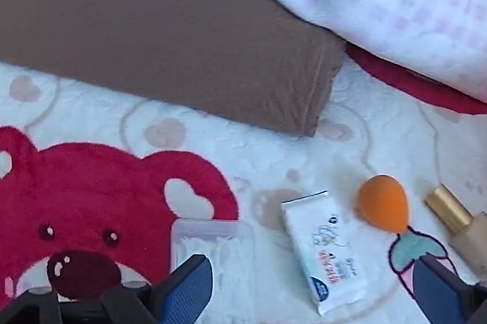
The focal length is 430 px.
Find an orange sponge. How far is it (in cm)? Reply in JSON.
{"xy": [383, 202], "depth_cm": 34.0}
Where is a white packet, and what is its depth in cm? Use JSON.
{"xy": [325, 254], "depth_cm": 31.4}
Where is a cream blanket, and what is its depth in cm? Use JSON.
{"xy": [85, 107], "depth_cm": 32.6}
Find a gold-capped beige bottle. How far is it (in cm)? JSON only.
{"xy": [470, 237], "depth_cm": 35.6}
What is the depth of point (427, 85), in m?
0.458
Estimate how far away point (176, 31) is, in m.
0.321
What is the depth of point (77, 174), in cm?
29.8
